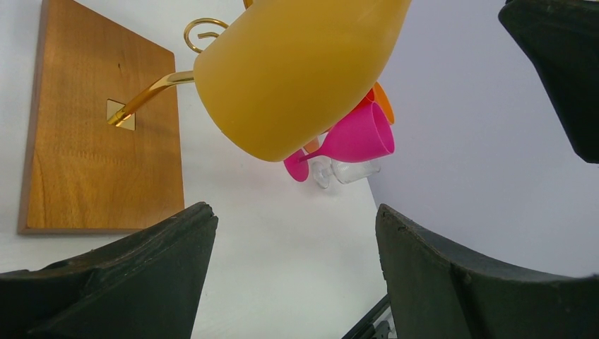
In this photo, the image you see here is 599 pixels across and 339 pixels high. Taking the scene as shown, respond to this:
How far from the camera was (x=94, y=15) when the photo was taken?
0.289 metres

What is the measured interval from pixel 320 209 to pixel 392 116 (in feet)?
0.702

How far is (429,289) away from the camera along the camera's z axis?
8.2 centimetres

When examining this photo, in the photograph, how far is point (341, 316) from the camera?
1.630 ft

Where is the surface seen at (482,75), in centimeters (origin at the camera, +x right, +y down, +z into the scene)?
(43.1, -23.5, 73.1)

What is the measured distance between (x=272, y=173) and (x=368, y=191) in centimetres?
39.8

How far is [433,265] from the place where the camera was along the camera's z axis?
0.080 metres

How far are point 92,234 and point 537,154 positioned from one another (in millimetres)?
809

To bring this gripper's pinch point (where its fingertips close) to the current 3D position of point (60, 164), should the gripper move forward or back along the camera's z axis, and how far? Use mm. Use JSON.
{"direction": "forward", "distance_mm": 75}

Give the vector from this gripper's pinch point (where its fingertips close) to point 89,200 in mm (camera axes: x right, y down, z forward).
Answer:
(-159, 4, 83)

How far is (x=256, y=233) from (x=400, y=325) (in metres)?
0.310

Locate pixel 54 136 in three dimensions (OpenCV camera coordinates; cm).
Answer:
(-18.6, -2.7, 22.7)

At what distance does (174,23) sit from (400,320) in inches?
17.58

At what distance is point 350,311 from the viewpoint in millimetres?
529

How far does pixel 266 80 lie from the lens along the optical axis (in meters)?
0.145

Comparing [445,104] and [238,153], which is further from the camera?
[445,104]

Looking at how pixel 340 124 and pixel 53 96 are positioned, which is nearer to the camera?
pixel 53 96

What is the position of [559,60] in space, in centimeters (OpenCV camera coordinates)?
(10.4, -4.6, 12.3)

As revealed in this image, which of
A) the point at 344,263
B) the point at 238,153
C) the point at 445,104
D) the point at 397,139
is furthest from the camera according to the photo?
the point at 397,139

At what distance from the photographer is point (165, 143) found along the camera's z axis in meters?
0.307

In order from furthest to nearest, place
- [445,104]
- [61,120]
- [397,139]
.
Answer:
1. [397,139]
2. [445,104]
3. [61,120]

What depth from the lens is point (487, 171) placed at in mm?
716

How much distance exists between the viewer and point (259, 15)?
5.63 inches

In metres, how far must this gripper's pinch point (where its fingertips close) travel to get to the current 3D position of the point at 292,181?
0.366

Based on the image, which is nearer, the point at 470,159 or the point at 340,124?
the point at 340,124

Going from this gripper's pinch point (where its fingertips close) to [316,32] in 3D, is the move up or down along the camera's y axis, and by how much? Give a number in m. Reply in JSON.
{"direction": "up", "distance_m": 0.078}

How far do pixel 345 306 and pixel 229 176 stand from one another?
11.91 inches
